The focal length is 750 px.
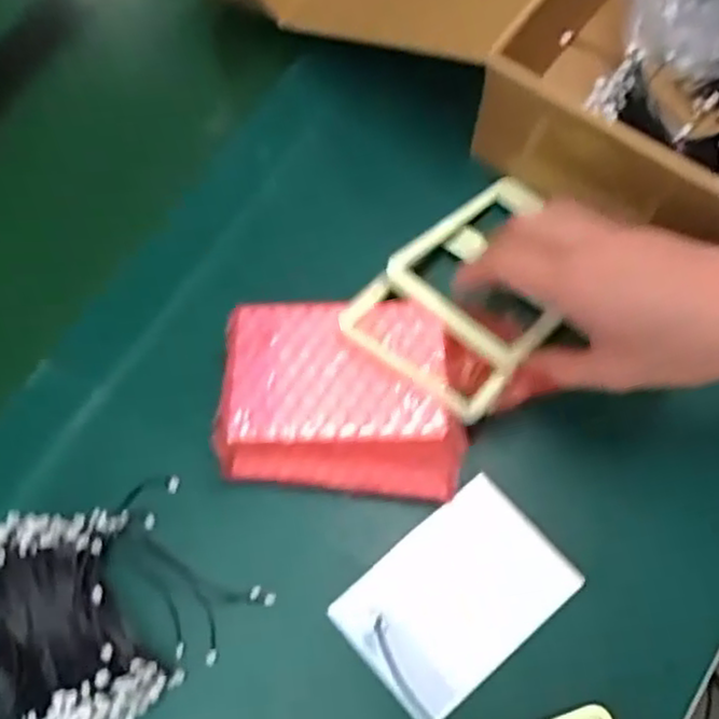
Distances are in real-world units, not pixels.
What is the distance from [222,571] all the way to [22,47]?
1.416 feet

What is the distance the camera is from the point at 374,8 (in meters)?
0.619

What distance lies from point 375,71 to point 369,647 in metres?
0.365

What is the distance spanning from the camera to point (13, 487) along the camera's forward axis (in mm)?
463

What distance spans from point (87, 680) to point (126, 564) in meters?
0.076

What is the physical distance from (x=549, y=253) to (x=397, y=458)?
0.461ft

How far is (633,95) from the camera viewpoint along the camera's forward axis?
518 millimetres

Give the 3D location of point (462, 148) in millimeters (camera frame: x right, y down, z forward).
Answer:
(71, -143, 537)

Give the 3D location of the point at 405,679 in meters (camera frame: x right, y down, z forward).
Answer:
(0.026, 0.182, 0.412)

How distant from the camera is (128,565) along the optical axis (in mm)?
436

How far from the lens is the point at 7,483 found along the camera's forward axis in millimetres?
465

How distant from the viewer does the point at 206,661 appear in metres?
0.415

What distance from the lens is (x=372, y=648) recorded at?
1.375 feet

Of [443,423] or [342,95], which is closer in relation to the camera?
[443,423]

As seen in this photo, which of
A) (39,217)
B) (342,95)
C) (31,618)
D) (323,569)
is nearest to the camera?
(31,618)

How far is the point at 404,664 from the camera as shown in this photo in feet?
1.361

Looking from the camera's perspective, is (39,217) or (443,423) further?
(39,217)

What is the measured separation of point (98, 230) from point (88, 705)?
35.7 centimetres

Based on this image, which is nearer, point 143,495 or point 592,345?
point 592,345

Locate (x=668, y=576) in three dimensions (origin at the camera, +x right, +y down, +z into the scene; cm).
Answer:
(18.5, 13.0, 44.2)

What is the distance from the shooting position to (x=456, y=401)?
16.90 inches

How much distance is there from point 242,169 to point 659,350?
1.075ft

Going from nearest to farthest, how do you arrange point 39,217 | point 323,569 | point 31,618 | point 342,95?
1. point 31,618
2. point 323,569
3. point 342,95
4. point 39,217
